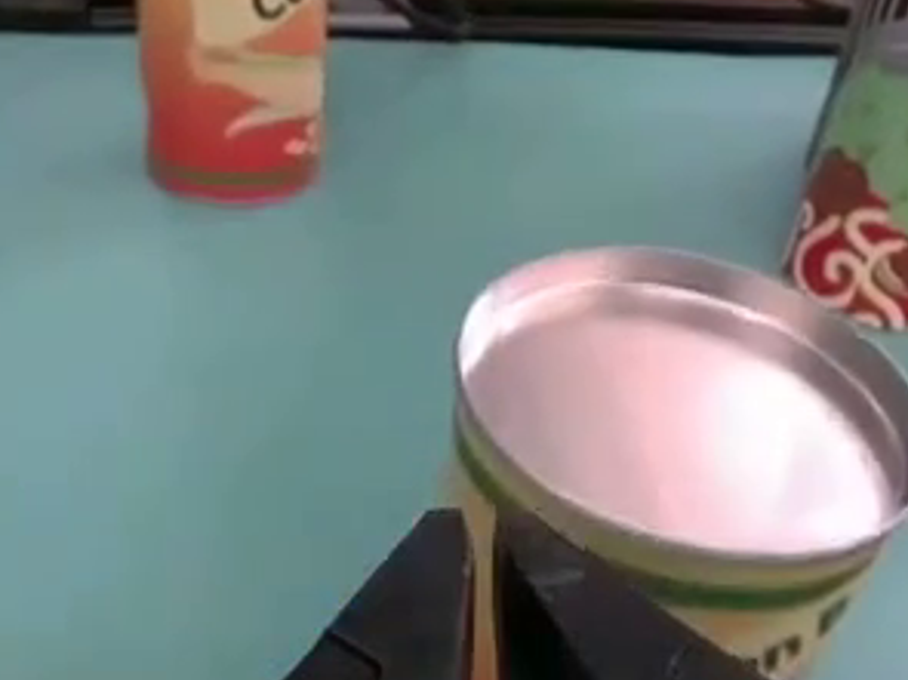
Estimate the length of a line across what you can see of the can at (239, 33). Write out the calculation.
Actual span ~ 6.2 cm
Edge pixels: (140, 33), (324, 33)
Span in pixels = 324 - 140 = 184 px
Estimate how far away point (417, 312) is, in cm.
32.7
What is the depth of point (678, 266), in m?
0.166
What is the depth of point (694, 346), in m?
0.155
